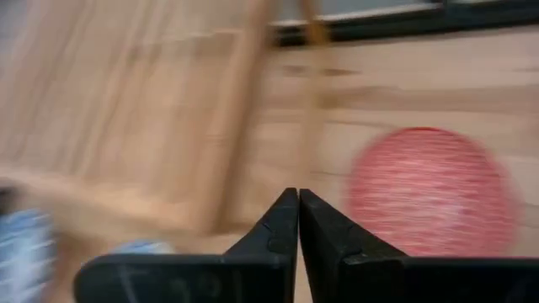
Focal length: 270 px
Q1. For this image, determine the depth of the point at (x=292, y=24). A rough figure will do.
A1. 39 cm

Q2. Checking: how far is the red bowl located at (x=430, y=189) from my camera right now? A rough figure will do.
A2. 27 cm

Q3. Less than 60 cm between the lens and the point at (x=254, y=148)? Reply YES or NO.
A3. YES

